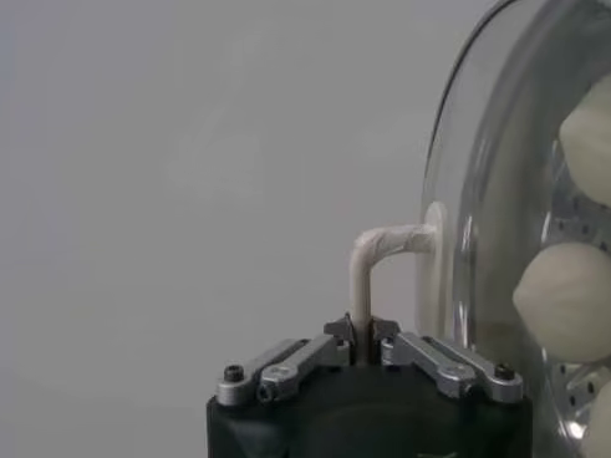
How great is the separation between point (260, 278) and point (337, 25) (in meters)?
0.37

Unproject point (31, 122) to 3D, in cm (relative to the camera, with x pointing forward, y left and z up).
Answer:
(57.6, 36.8, 14.3)

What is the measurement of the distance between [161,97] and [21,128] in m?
0.19

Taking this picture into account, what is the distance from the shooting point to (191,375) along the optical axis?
534 mm

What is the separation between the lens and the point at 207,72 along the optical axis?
0.58m

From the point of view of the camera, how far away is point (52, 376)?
53.4 cm

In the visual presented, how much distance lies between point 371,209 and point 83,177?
0.39 m

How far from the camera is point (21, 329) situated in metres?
0.54

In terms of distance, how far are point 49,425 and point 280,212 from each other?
0.39m

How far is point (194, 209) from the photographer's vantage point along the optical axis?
0.56 m

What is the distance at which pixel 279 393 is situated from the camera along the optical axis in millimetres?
149

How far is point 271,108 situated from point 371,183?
17.3cm

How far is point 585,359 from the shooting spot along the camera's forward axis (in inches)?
9.94

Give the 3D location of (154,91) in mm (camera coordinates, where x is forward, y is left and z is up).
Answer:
(579, 206, 189)

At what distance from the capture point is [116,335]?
0.54m

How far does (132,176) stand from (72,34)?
22.2 centimetres

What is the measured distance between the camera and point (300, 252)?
55.1 cm

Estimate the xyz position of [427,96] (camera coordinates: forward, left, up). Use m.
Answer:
(0.567, -0.173, 0.187)
